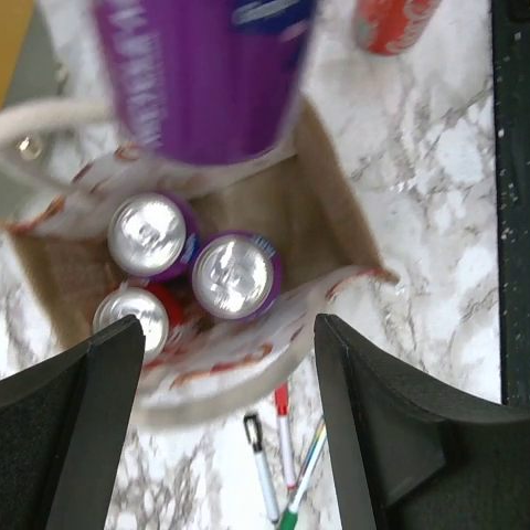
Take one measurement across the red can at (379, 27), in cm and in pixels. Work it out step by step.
Real size: about 5.9 cm
Opposite edges: (353, 27), (425, 27)
Size in pixels = 425 - 353 = 72 px
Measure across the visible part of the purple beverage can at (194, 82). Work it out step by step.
Real size: about 5.1 cm
Opposite edges: (110, 82), (298, 82)
Size in pixels = 298 - 110 = 188 px
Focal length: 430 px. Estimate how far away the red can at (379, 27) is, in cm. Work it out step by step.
Depth = focal length * real size / size in pixels = 430 * 5.9 / 72 = 35.2 cm
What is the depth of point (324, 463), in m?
0.406
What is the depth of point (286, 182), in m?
0.401
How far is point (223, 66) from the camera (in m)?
0.103
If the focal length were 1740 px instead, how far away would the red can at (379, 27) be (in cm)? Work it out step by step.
Depth = focal length * real size / size in pixels = 1740 * 5.9 / 72 = 142.6 cm
